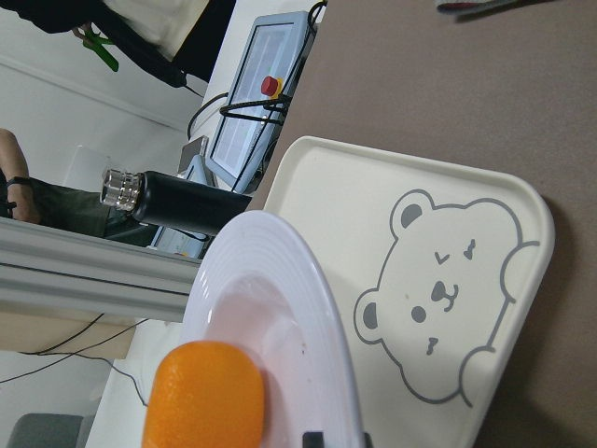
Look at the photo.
How much deeper does the point at x=145, y=217 sit in the image than the point at x=385, y=189?
10.9 inches.

Does the camera see the point at x=435, y=59 at a greater distance than the point at x=241, y=252? Write 1 for yes and 0 for no.
1

From this vantage point, how far off is the point at x=210, y=317?
10.0 inches.

Depth of the point at x=384, y=160 from the viewer?
12.0 inches.

